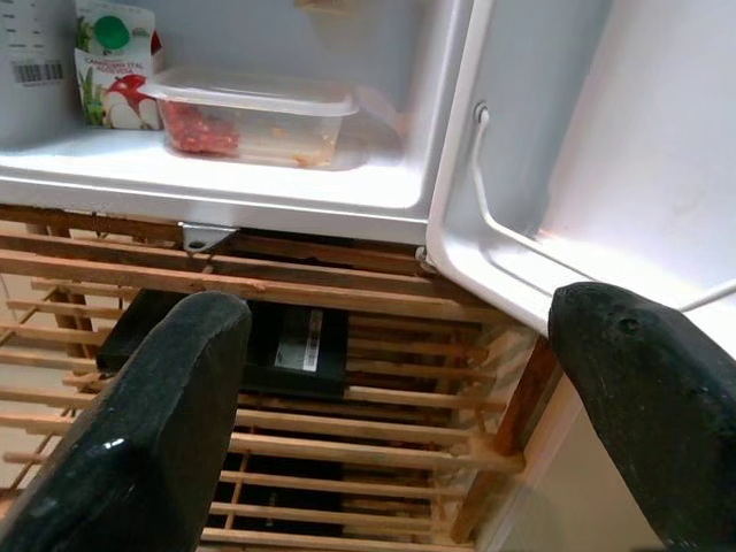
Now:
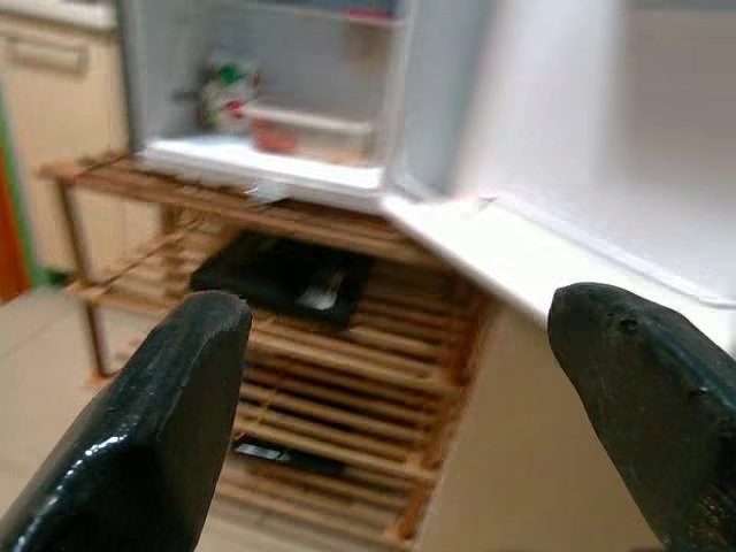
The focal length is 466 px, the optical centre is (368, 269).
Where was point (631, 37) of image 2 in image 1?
out of view
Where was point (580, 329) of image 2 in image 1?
on the gripper
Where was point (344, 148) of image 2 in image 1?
[314, 141]
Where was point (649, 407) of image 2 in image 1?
on the gripper
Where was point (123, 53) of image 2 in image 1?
out of view
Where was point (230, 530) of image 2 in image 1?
out of view
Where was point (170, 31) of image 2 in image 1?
out of view
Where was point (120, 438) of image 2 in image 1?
on the gripper
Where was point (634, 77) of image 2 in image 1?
out of view
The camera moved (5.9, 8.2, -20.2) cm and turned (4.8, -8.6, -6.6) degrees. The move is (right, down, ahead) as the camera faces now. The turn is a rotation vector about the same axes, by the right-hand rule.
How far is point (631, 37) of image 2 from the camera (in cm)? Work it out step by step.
Match in image 1: out of view, so can't triangulate
Estimated depth ≈ 28.6 cm
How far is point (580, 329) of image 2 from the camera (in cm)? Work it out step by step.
Match in image 1: it moves with the camera, so can't triangulate
Estimated depth ≈ 9.0 cm
